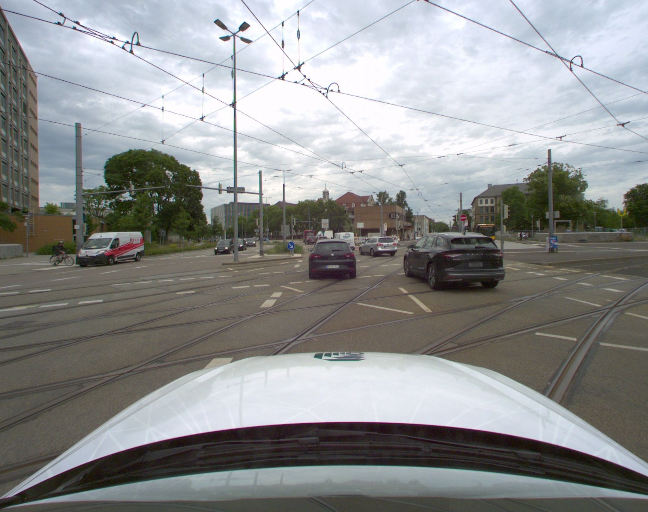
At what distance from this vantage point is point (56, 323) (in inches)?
241

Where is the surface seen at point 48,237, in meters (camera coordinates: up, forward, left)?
(2.57, 42.87, 37.20)

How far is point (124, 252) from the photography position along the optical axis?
24.4 metres

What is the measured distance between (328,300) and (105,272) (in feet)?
49.8

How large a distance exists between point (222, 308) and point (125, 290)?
15.9 ft

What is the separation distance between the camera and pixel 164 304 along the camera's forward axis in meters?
7.43

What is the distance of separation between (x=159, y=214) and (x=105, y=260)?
41.2m

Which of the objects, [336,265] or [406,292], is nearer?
[406,292]

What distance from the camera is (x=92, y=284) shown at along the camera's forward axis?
36.6 feet

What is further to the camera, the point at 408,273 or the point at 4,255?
the point at 4,255

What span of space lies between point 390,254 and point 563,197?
79241mm

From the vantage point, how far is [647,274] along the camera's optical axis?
10.2 m

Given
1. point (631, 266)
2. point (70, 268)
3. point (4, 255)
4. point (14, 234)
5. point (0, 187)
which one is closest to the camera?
point (631, 266)

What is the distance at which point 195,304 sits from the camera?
24.5 feet

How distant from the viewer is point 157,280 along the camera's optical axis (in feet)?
39.1

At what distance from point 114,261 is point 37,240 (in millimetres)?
29730

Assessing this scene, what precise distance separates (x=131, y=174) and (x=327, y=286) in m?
66.4

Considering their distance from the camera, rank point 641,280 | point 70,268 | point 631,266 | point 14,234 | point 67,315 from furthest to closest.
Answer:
point 14,234 > point 70,268 > point 631,266 > point 641,280 > point 67,315

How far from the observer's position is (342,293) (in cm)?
816

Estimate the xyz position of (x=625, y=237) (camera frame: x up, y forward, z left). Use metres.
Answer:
(2.46, 38.66, -39.39)

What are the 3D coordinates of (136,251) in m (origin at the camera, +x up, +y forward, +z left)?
(0.44, 25.93, 15.41)

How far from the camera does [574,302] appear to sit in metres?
6.53

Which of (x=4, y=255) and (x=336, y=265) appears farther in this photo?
(x=4, y=255)
